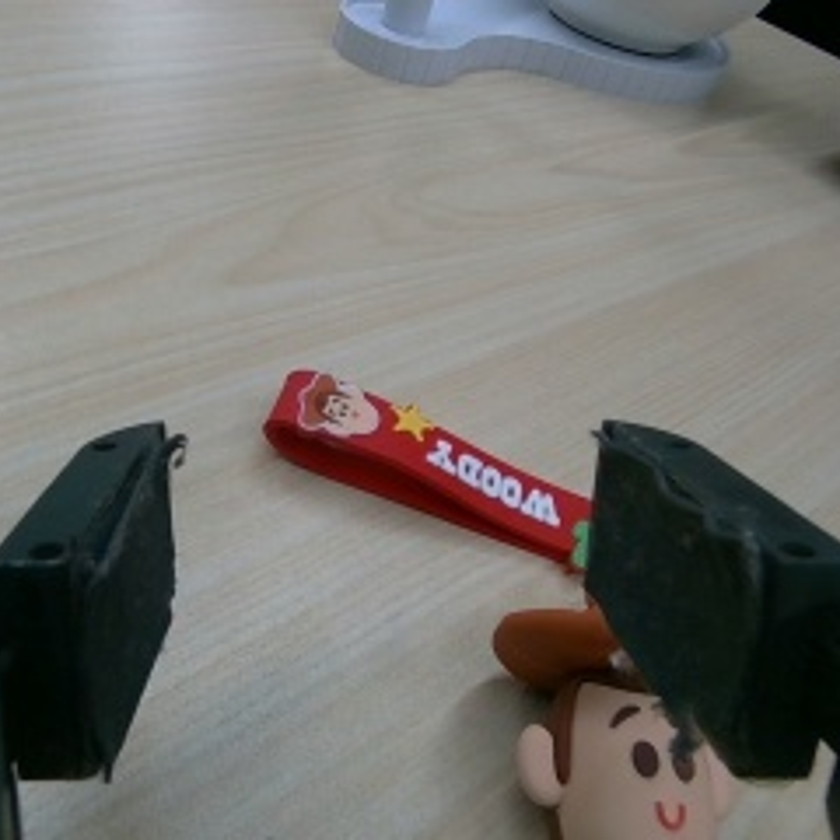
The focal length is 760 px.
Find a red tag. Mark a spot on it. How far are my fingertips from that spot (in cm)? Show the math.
Where the fingertips would meet: pixel (386, 470), depth ≈ 11.4 cm
Red tag: pixel (362, 439), depth ≈ 15.4 cm
Ahead = object depth - fingertip depth = 15.4 - 11.4 = 4.0 cm
Right of the fingertips ≈ -0.1 cm
Down from the fingertips ≈ -0.4 cm
Total distance = √(ahead² + right² + down²) = √(4.0² + (-0.1)² + (-0.4)²) = 4.0 cm
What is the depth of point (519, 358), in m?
0.208
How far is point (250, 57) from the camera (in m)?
0.303
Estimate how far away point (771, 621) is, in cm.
6.8
